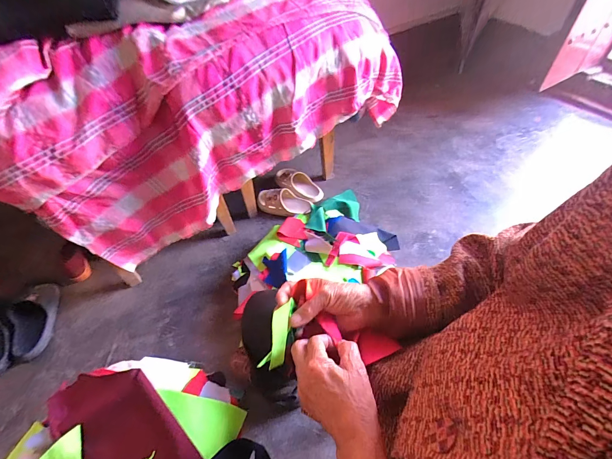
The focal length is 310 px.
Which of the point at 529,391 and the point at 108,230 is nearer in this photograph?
the point at 529,391

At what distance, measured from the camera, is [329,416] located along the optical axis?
302 mm

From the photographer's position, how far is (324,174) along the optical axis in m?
1.29

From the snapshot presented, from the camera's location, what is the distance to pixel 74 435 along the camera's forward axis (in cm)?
35.4

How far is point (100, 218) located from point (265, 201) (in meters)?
0.53

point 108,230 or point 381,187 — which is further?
point 381,187

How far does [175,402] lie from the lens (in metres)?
0.37

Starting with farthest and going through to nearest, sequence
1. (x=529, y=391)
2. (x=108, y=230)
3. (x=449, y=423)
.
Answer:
1. (x=108, y=230)
2. (x=449, y=423)
3. (x=529, y=391)

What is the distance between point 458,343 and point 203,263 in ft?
2.92

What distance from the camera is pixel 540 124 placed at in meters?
1.35

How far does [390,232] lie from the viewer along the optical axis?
104.8 cm

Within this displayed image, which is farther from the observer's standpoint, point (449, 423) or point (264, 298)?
point (264, 298)

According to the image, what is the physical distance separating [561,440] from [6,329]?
122.1 centimetres

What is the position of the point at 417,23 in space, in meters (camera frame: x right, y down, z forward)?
(0.529, -0.978, 1.459)

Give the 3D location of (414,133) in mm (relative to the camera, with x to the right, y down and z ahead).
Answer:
(483, -429, 1372)

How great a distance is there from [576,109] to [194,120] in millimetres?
1598

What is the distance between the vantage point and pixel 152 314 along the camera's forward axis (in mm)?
932

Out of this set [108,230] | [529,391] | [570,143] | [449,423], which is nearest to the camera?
[529,391]

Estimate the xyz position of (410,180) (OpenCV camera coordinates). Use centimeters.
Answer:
(40.5, -18.9, 119.2)

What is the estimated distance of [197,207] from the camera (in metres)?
0.85

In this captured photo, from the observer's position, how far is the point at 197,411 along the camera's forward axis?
1.212 feet

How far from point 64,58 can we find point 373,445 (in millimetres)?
845

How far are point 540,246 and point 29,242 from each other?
136.5 centimetres
